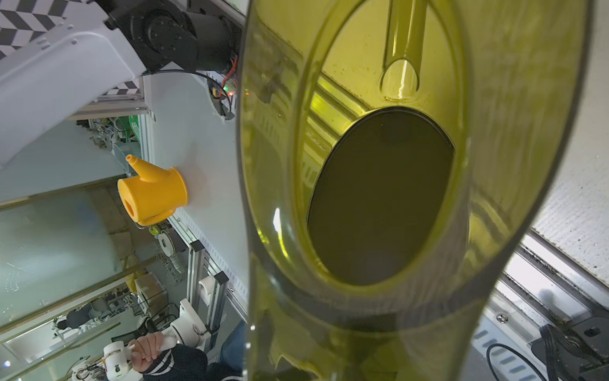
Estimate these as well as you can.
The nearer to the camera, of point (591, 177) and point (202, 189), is point (591, 177).
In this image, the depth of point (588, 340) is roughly 20.9 cm.
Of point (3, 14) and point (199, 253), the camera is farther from point (199, 253).
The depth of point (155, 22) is 27.8 cm.
